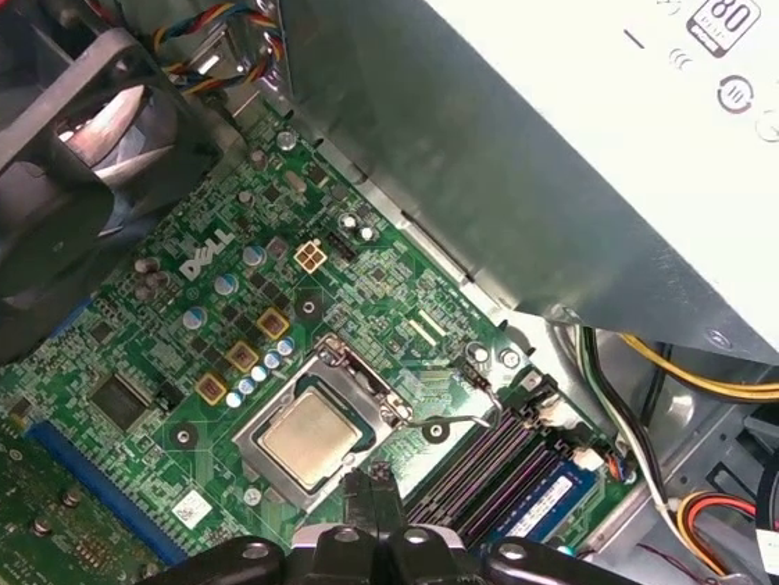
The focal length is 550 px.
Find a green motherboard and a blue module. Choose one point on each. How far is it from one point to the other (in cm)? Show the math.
Green motherboard: pixel (277, 259), depth: about 23.2 cm
Blue module: pixel (558, 495), depth: about 21.3 cm
Offset across the image: about 14.6 cm
Depth offset = 23.2 - 21.3 = 1.9 cm
Total distance = sqrt(offset across the image^2 + depth offset^2) = sqrt(14.6^2 + 1.9^2) = 14.7 cm
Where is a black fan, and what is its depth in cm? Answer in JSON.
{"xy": [39, 191], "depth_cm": 11.8}
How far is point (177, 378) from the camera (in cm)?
23.1
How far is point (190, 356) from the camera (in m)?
0.23
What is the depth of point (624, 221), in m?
0.10
